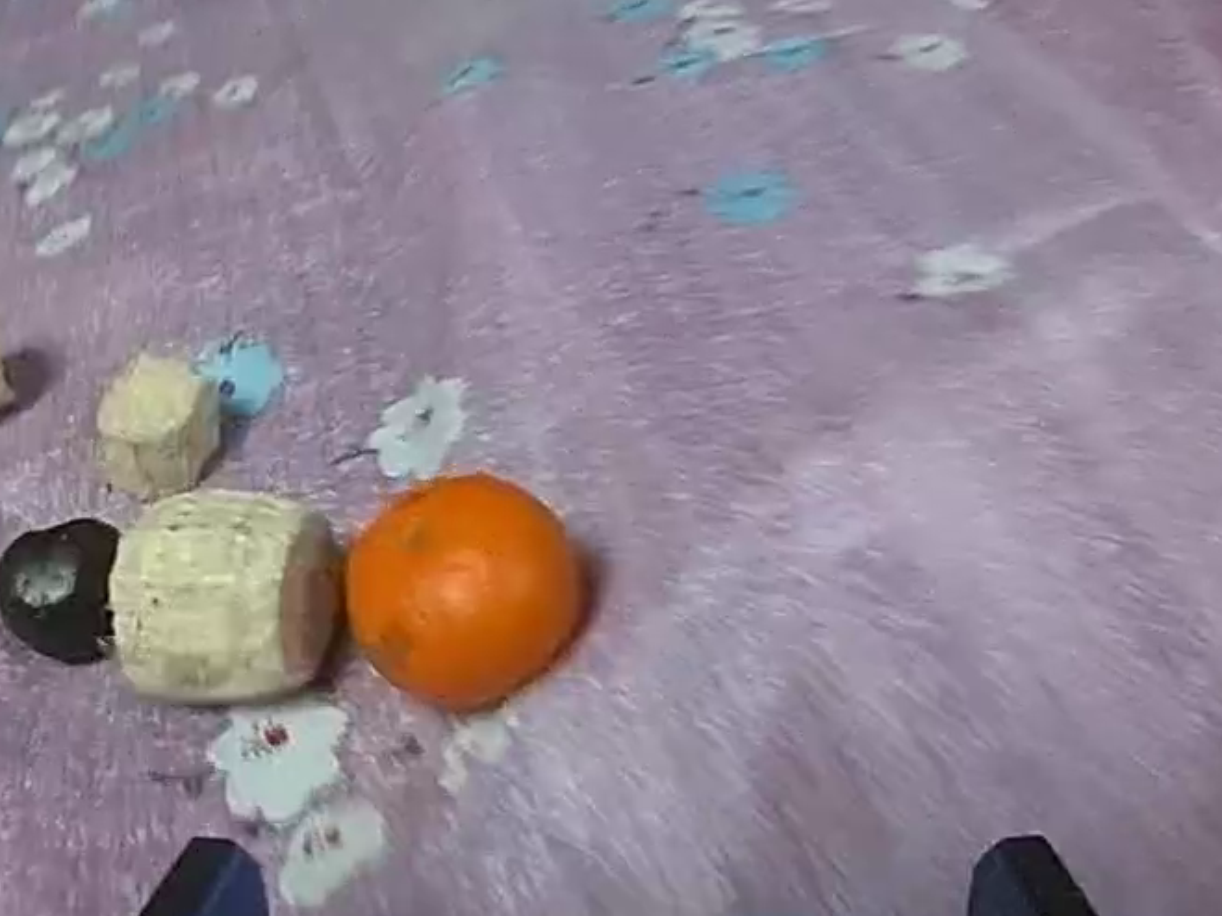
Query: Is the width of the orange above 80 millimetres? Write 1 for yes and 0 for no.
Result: 0
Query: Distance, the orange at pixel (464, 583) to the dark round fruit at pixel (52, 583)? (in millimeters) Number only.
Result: 74
